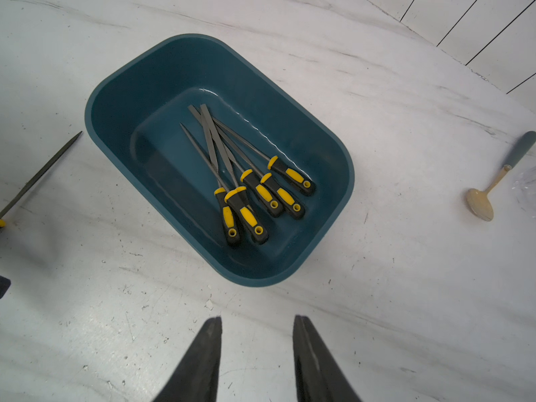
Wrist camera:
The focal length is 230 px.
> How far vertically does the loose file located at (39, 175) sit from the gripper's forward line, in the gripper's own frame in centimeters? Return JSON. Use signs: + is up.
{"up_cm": 0.1}
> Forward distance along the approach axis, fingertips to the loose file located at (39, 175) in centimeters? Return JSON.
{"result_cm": 16.9}
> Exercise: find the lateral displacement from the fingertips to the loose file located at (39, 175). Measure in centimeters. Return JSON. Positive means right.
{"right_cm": -24.5}
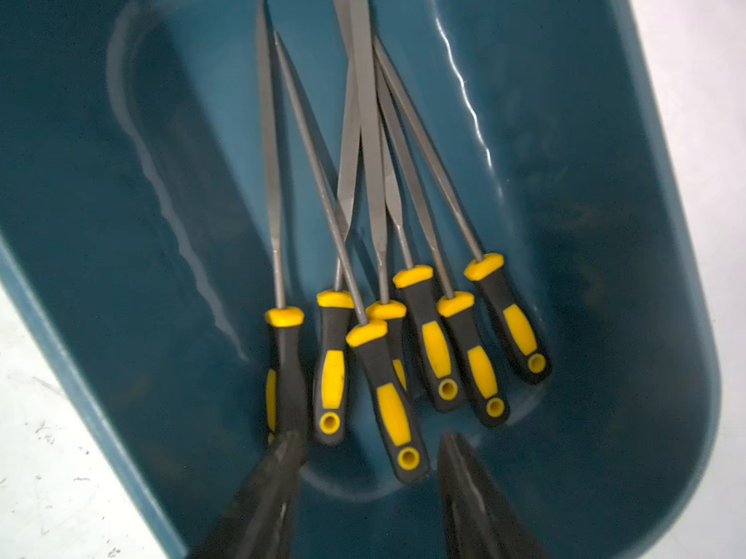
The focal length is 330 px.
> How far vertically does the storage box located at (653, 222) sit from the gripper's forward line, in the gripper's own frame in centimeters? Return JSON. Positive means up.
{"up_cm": 5.3}
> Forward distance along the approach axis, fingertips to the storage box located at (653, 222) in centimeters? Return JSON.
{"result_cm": 3.4}
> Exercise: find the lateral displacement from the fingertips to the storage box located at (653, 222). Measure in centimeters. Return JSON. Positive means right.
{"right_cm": 8.5}
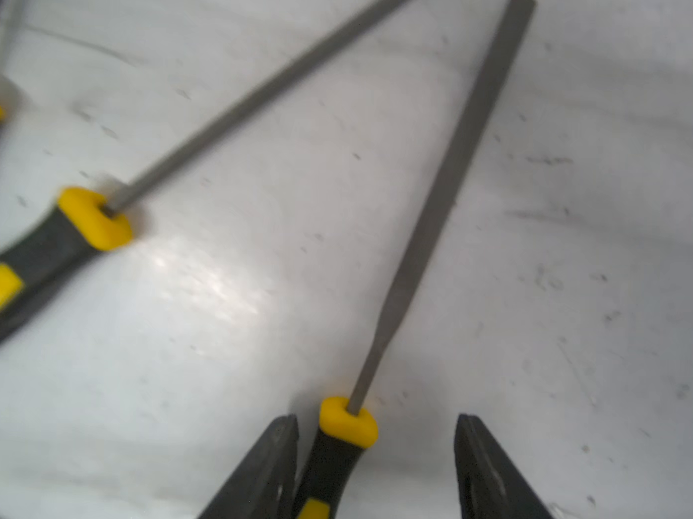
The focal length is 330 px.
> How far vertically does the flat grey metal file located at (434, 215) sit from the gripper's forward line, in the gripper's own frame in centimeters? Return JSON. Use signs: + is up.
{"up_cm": 5.2}
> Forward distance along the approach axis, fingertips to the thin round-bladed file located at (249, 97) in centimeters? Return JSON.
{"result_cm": 3.2}
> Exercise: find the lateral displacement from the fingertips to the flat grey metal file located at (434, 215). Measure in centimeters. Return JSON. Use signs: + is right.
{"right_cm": 1.5}
